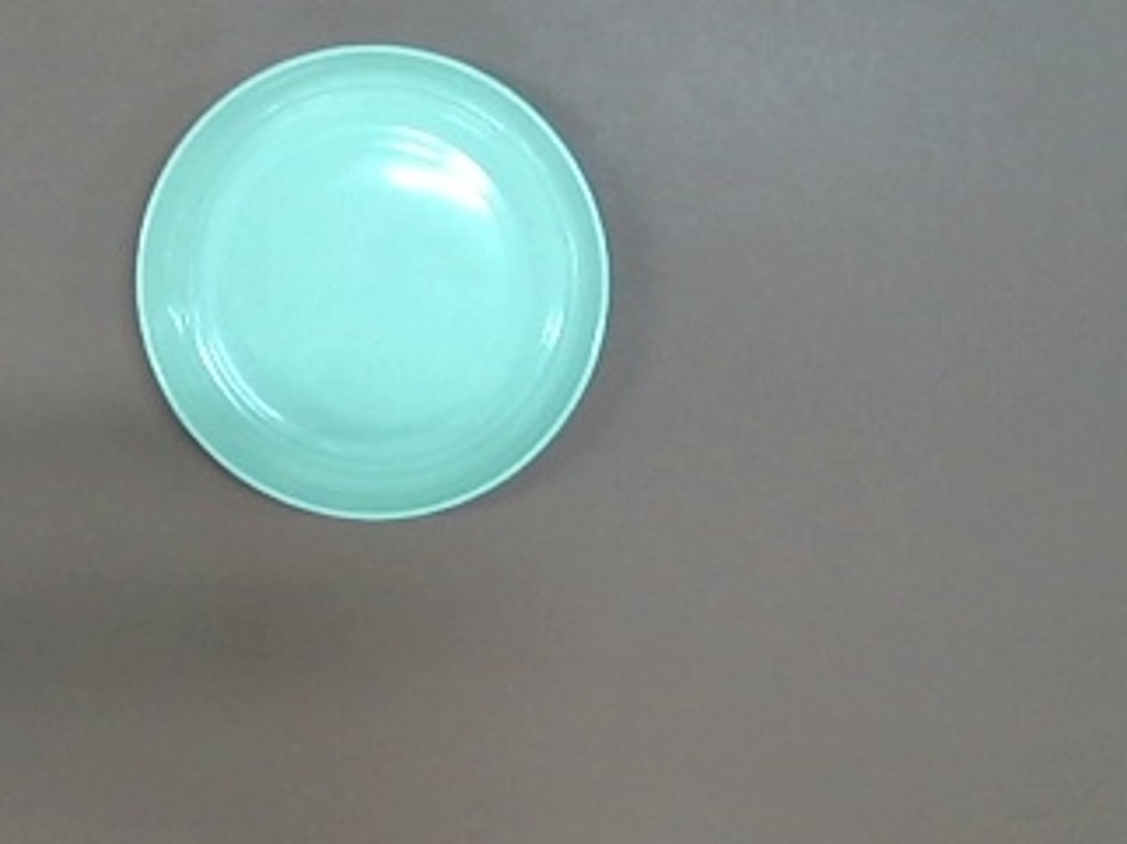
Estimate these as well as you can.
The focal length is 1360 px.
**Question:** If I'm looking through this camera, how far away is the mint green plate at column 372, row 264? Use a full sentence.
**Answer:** The range from the camera to the mint green plate at column 372, row 264 is 58.8 cm.

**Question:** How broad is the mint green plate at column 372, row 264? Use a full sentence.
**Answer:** From the image, the width of the mint green plate at column 372, row 264 is estimated at 19.7 cm.

